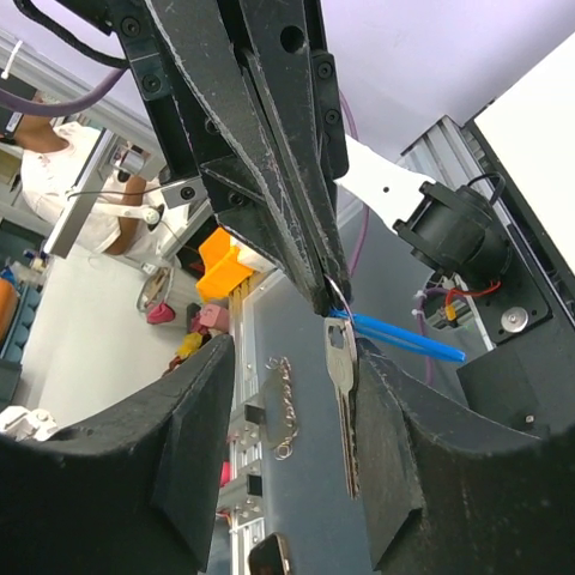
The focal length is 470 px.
How much space is there between your fingertips and the small silver key? Measure in centimetres.
Answer:
1.8 cm
